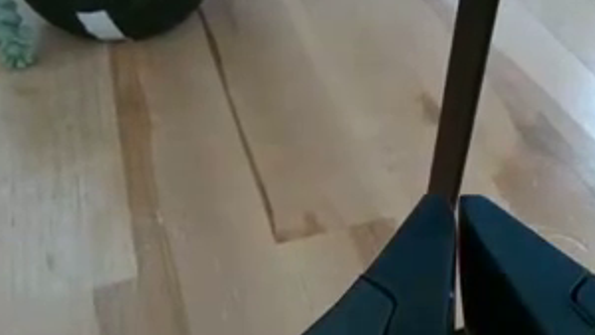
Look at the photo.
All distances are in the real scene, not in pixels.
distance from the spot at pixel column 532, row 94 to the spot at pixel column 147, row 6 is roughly 17.9 cm
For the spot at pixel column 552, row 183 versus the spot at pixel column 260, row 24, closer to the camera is the spot at pixel column 552, row 183.
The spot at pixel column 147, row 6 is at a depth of 28.9 cm.
